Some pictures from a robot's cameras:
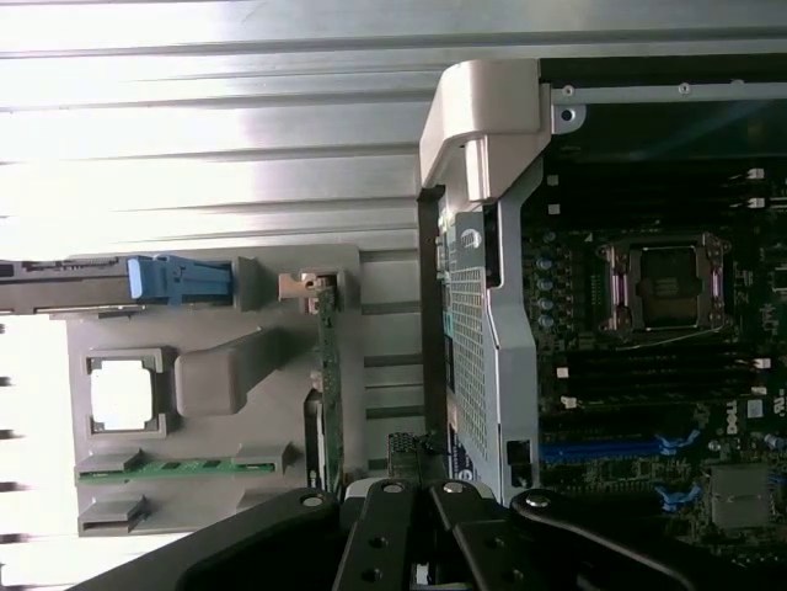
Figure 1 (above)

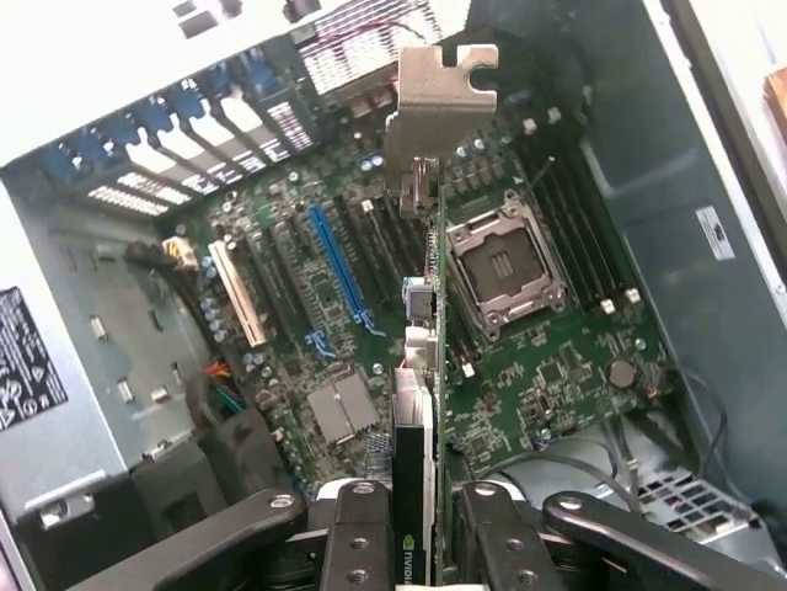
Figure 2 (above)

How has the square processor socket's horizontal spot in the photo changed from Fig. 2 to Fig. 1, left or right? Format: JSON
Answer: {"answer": "right"}
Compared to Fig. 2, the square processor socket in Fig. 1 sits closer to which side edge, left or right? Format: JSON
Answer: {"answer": "right"}
